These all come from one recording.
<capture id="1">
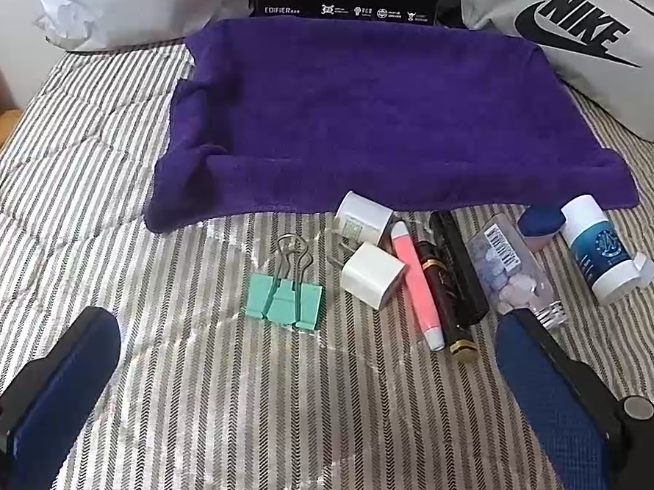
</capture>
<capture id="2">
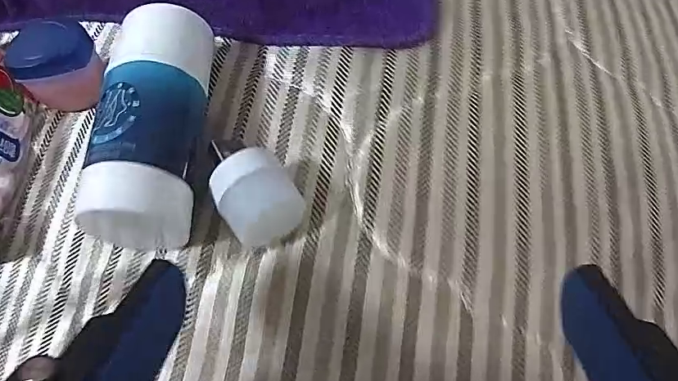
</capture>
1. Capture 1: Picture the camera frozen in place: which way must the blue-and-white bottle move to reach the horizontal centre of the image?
Left
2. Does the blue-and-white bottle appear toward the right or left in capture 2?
Left
